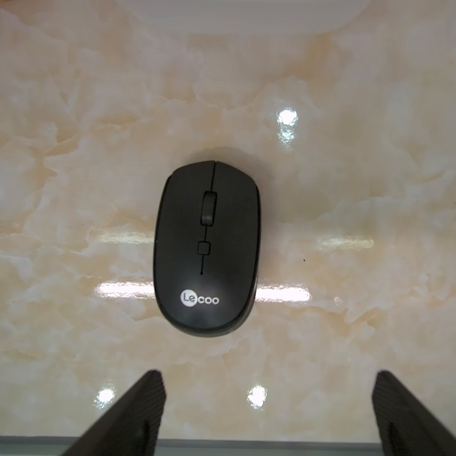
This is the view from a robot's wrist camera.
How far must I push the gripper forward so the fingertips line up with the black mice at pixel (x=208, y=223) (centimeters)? 6.8 cm
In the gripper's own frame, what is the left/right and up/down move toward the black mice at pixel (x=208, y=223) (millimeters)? 33 mm left, then 29 mm up
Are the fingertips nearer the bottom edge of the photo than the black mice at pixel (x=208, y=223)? yes
